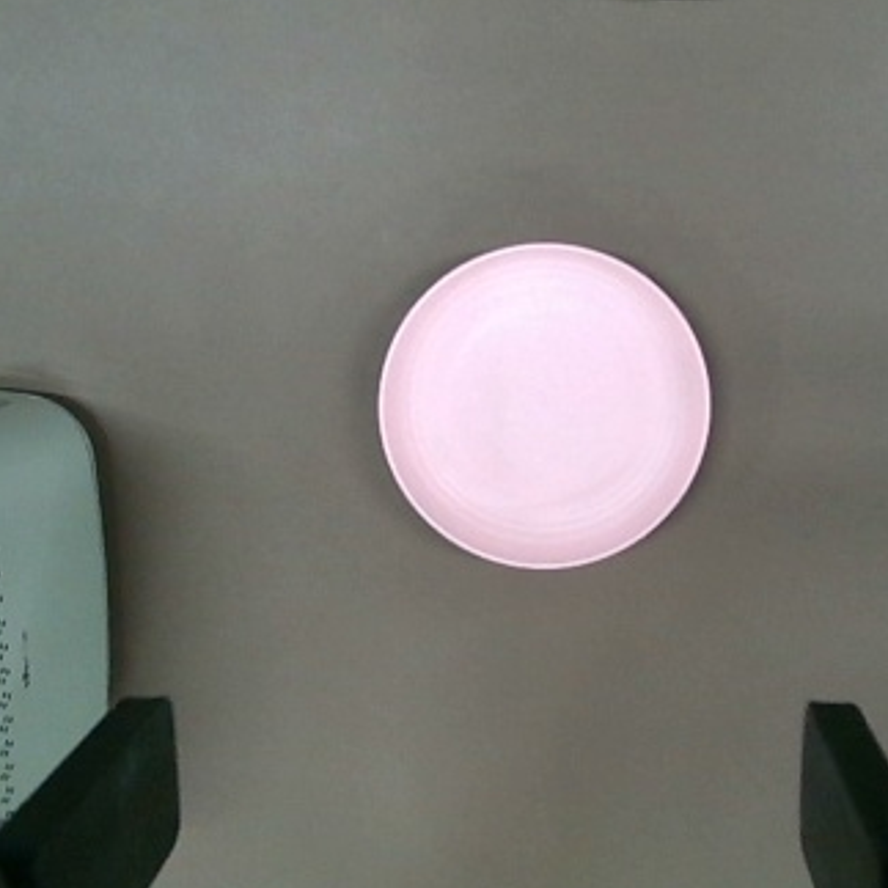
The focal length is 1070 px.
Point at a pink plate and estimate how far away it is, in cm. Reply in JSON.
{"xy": [542, 408], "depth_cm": 65.3}
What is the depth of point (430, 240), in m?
0.642
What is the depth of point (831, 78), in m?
0.630
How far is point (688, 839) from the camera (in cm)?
69.7
